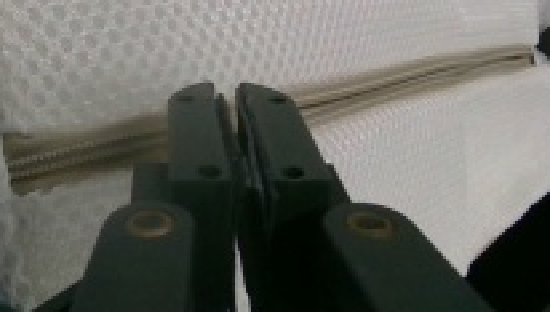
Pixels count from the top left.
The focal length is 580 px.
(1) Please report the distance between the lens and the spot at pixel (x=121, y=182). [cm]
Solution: Depth: 11.8 centimetres.
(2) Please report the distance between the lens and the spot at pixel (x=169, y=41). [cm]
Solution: Depth: 13.2 centimetres.
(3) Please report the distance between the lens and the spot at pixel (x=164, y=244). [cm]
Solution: Depth: 6.8 centimetres.
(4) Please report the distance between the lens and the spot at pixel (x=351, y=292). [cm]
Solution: Depth: 6.7 centimetres.
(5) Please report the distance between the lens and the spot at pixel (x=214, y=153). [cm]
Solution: Depth: 8.5 centimetres.
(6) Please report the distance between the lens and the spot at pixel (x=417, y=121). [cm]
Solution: Depth: 24.6 centimetres.
